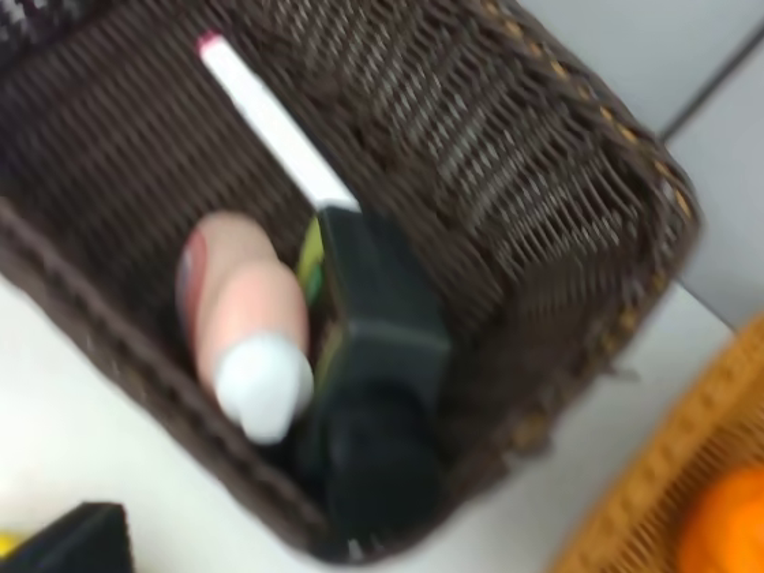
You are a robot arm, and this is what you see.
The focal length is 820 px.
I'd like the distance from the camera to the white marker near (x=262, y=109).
0.36 m
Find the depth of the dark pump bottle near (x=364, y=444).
0.22 m
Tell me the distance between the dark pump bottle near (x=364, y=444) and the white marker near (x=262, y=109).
0.19 m
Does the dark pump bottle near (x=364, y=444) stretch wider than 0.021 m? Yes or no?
yes
